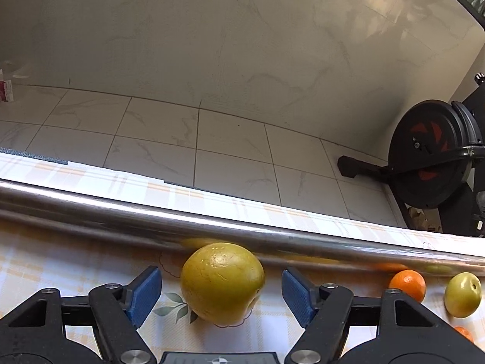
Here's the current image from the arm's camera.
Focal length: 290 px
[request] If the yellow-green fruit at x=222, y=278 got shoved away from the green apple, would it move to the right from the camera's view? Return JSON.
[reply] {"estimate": "no"}
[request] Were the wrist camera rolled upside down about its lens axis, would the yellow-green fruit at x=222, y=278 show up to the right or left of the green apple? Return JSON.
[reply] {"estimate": "right"}
